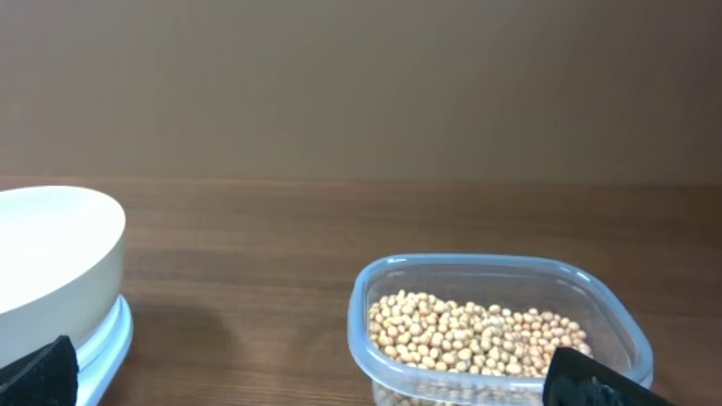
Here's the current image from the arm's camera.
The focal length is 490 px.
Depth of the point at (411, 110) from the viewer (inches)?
23.6 in
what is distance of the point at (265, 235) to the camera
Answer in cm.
50.7 cm
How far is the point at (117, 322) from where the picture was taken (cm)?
33.2 cm
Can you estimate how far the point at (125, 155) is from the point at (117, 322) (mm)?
359 mm
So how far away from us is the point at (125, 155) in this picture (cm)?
62.4 cm
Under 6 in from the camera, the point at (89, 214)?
no
